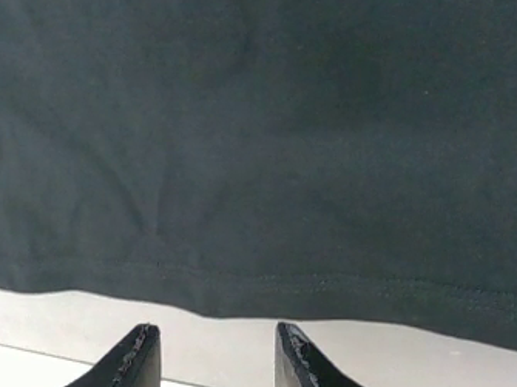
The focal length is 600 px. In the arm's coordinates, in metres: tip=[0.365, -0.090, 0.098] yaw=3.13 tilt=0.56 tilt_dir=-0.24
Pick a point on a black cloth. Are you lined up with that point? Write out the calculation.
Black cloth: pixel (391, 107)
Going straight down, the gripper lands at: (339, 186)
Offset right in the picture ≈ 0.011 m
Offset up in the picture ≈ 0.031 m
Picture right, in the arm's axes = (cos(yaw), sin(yaw)) = (cos(3.13), sin(3.13)) = (-1.000, 0.012)
Picture up, in the arm's axes = (-sin(yaw), cos(yaw)) = (-0.012, -1.000)
Move = offset right * picture right + offset up * picture up = 0.011 * (-1.000, 0.012) + 0.031 * (-0.012, -1.000) = (-0.011, -0.031) m
Goal = tip + move = (0.365, -0.090) + (-0.011, -0.031) = (0.354, -0.121) m
Length of the move = sqrt((-0.011)^2 + (-0.031)^2) = 0.033 m
Lined up (within 0.02 m)? 0.033 >= 0.02, so no
